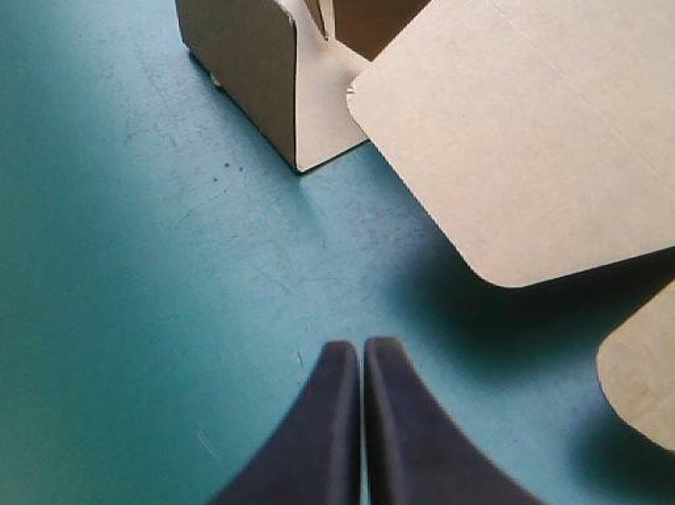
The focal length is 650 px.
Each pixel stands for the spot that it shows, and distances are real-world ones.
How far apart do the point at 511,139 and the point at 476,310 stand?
0.09 m

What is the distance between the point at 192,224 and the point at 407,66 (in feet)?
0.51

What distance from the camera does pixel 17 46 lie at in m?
0.52

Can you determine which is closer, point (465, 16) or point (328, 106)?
point (465, 16)

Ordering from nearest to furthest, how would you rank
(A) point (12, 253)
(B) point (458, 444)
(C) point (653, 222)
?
(B) point (458, 444), (C) point (653, 222), (A) point (12, 253)

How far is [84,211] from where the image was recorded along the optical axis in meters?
0.39

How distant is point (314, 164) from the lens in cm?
39.2

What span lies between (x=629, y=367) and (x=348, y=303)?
0.13 metres

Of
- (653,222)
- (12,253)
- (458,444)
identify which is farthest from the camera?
(12,253)

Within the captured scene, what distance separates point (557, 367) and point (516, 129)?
10.8cm

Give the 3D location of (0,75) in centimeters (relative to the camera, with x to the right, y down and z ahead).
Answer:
(-25.6, -13.5, 49.8)

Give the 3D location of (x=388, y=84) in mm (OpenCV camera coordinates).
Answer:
(24, -80, 305)

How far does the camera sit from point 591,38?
0.29m

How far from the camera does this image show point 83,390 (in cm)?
31.7

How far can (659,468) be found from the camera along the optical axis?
0.26 meters

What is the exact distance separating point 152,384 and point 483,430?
153mm

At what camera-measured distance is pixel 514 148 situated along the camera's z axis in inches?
10.94

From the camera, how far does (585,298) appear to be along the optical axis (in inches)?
12.30

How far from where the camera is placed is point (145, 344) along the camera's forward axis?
328 mm

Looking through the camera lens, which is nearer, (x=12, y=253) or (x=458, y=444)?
(x=458, y=444)

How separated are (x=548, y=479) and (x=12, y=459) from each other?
230 mm

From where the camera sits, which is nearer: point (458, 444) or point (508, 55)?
point (458, 444)

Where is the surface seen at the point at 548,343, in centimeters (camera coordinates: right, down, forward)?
(9.7, 4.2, 30.1)
